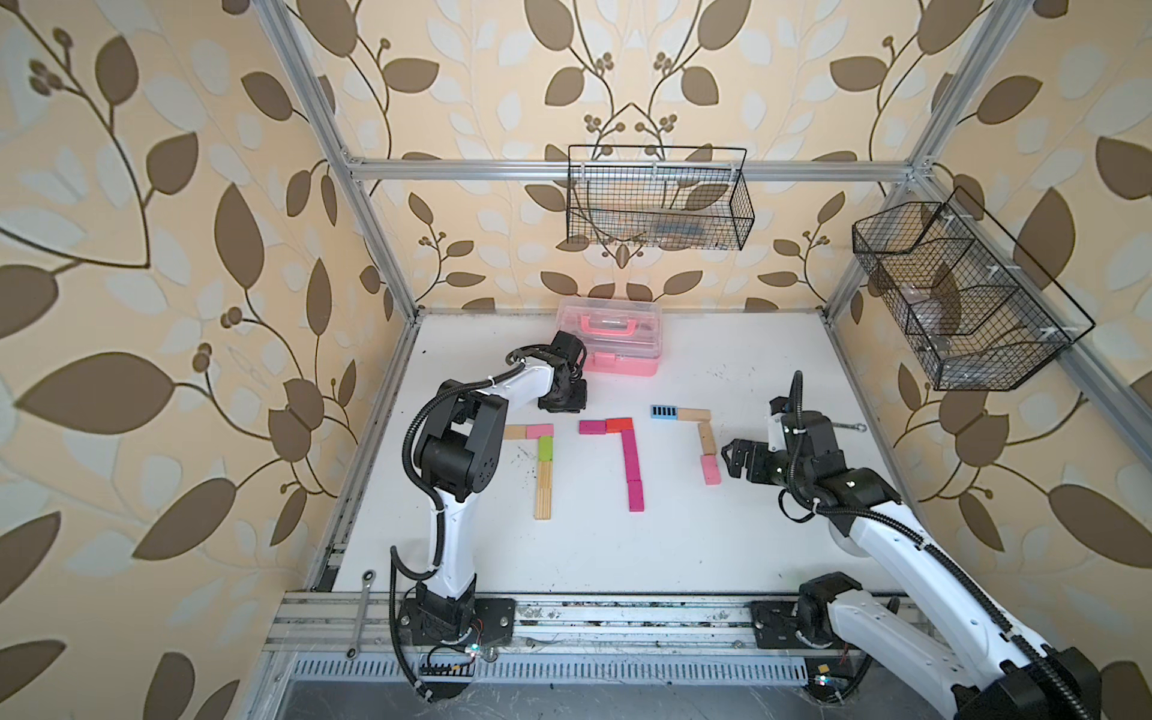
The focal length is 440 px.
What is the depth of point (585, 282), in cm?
119.2
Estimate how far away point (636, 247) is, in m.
1.11
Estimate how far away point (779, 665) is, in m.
0.72
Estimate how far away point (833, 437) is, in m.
0.61
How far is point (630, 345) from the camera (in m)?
1.02
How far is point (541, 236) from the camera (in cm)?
105.5
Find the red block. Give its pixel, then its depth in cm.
(612, 425), 99.1 cm
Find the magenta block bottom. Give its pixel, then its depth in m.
(636, 499), 0.890 m
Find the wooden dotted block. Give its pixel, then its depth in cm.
(708, 437), 98.1 cm
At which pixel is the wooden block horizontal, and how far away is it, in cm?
(702, 414), 101.5 cm
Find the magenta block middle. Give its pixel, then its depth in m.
(630, 446), 0.971 m
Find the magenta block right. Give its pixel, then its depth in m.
(632, 468), 0.929 m
